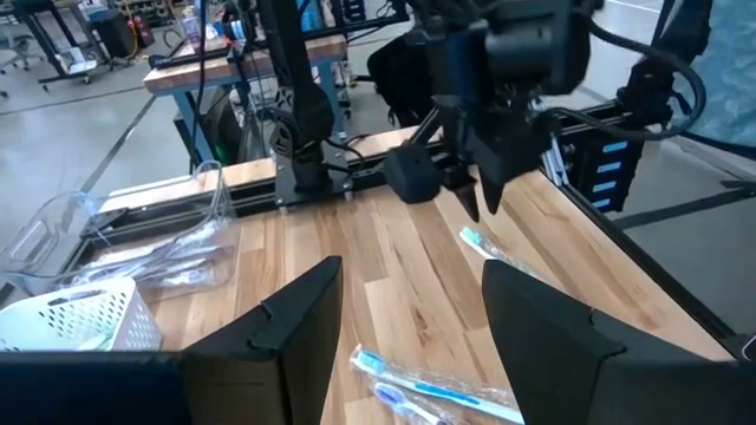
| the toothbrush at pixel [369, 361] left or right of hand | left |
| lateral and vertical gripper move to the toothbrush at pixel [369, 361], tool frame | 22 mm left; 216 mm down |
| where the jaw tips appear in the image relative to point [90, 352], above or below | above |
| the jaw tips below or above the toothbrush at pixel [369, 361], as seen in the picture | above |
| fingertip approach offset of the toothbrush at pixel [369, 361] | 217 mm |
